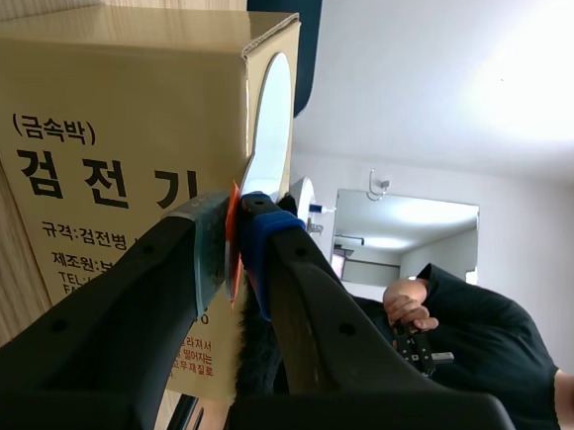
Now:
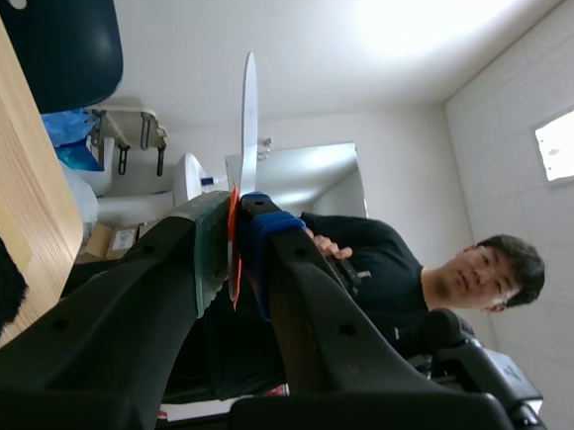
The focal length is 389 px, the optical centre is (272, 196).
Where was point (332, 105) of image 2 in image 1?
[464, 163]
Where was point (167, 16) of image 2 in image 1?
[330, 47]
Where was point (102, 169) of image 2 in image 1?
hidden
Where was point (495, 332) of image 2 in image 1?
out of view
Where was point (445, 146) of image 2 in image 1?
out of view
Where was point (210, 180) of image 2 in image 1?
[318, 208]
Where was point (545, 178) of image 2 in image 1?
out of view
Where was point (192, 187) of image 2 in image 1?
[302, 211]
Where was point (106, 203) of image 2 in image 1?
hidden
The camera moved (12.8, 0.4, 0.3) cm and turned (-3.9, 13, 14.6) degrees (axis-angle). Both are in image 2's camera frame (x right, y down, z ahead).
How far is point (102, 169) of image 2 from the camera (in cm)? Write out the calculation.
In image 1: hidden, so can't triangulate
Estimated depth ≈ 237.9 cm
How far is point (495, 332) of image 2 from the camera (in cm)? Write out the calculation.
In image 1: out of view, so can't triangulate
Estimated depth ≈ 251.5 cm
